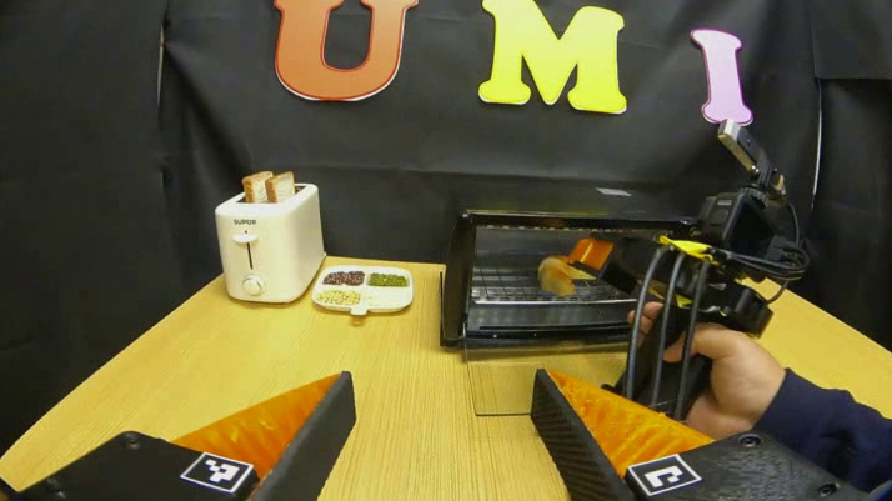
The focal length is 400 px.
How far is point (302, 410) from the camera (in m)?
0.109
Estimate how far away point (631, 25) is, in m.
0.788
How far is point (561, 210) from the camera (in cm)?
43.6
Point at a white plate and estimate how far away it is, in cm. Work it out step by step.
Location: (361, 297)
Endpoints: (313, 288), (413, 292)
Size in the image = sqrt((413 - 313)^2 + (292 - 288)^2) = 100 px
Real size: about 14.8 cm
Distance = focal length * real size / size in the image = 400 * 14.8 / 100 = 59.2 cm
